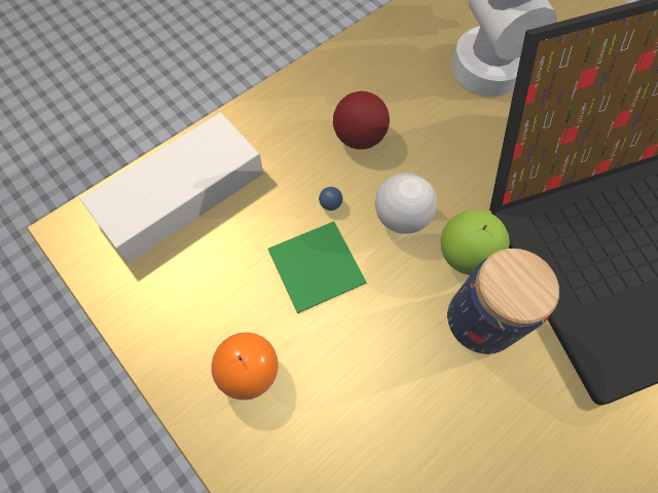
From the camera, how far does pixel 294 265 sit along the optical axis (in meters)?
0.542

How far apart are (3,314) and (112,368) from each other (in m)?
0.333

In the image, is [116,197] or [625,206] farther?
[625,206]

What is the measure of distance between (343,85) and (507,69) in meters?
0.206

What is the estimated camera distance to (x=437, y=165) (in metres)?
0.603

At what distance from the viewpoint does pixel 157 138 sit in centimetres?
153.2

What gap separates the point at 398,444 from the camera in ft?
1.548

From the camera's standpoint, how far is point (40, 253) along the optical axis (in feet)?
4.484

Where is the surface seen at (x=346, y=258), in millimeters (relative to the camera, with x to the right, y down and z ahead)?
(20, 13, 547)

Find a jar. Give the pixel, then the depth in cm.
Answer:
(503, 301), 41.6 cm

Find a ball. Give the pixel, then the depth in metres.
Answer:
(361, 120), 0.555 metres

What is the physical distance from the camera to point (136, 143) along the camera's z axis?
4.996ft

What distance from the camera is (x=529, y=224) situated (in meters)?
0.559

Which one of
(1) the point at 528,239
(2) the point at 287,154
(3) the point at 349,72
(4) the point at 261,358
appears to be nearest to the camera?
(4) the point at 261,358

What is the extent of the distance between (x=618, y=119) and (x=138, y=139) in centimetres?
135.6

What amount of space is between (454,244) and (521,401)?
0.546 feet

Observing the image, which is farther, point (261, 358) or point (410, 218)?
point (410, 218)

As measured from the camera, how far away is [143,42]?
5.556 feet

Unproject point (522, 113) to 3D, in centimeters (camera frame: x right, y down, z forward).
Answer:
(18.3, -12.6, 47.1)

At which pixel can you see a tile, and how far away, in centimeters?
(316, 266), 54.2 centimeters
